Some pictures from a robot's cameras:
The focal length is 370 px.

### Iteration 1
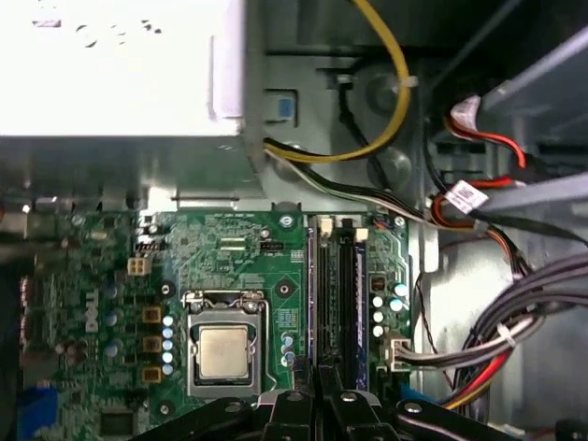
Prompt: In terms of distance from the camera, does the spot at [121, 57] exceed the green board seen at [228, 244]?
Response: No.

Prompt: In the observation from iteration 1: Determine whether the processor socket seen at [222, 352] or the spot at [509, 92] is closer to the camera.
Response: The spot at [509, 92].


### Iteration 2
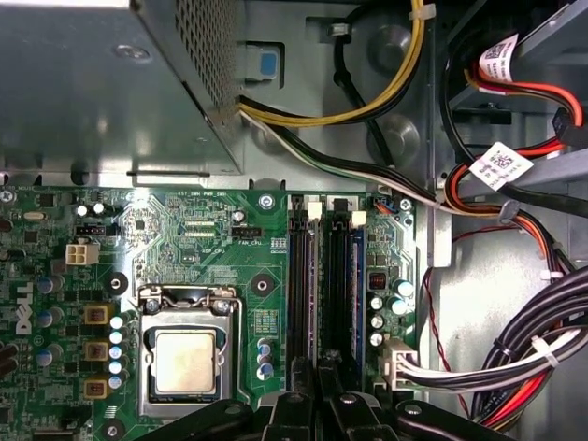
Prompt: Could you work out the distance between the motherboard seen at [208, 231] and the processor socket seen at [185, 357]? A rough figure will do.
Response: 6 cm.

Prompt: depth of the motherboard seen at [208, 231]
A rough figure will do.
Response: 19 cm.

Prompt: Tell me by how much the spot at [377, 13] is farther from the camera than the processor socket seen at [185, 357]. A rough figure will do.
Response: 3 cm.

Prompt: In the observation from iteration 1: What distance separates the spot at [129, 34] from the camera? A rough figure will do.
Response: 10 cm.

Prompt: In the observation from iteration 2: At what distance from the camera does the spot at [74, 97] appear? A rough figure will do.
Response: 9 cm.

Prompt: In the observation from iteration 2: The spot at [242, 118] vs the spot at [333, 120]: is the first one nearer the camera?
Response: No.

